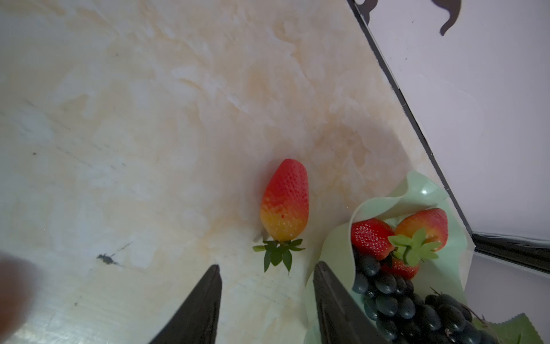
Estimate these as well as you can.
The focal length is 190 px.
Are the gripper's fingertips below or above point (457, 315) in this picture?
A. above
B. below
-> A. above
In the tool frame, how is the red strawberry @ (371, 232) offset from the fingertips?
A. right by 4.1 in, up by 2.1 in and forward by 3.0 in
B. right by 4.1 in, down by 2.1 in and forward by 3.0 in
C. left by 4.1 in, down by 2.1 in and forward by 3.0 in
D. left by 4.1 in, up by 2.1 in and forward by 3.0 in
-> B. right by 4.1 in, down by 2.1 in and forward by 3.0 in
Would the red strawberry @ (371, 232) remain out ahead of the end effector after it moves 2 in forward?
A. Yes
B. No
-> A. Yes
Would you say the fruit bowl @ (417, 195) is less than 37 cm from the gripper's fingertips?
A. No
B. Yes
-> B. Yes
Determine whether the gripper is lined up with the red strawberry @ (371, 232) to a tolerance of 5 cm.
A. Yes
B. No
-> B. No
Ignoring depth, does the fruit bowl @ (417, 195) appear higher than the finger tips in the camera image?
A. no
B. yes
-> B. yes
